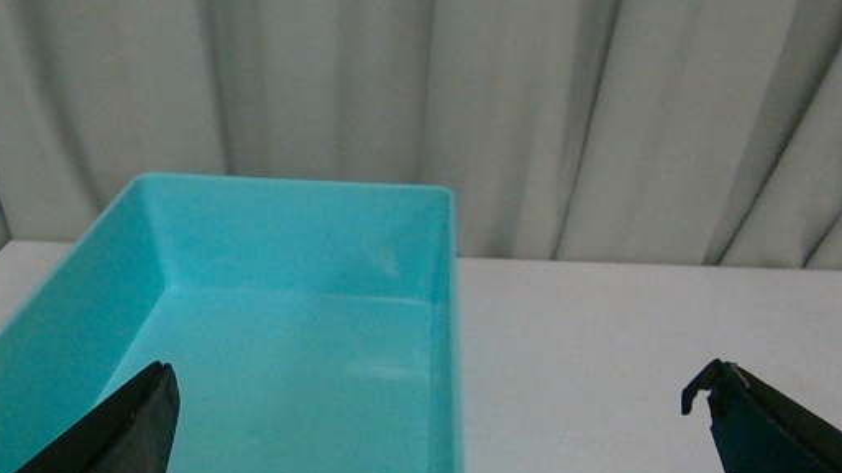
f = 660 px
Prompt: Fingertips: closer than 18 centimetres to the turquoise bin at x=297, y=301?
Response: No

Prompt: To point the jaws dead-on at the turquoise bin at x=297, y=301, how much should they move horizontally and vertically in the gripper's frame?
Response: Left by 6.8 centimetres / down by 24.5 centimetres

